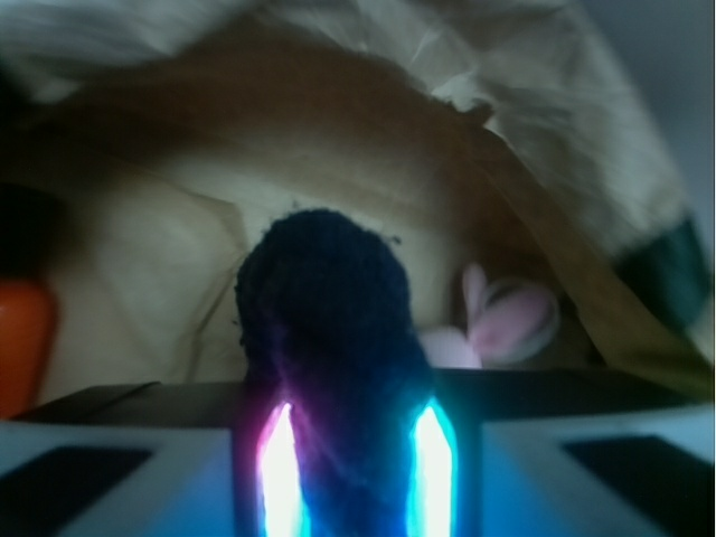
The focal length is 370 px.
What's the range from the camera to the point at x=21, y=152 (m)?
Answer:
0.125
Let me check the distance from the point at x=365, y=182 to the point at x=141, y=148. Use m.
Answer:
0.087
How far away from the viewer does the point at x=434, y=248 sit (m)?
Answer:
0.152
How far does the point at x=215, y=369 lie from the point of view of this shot (m)?
Answer:
0.146
Now find how far the point at x=236, y=352 is from the point at x=188, y=157. Use m.
Answer:
0.078
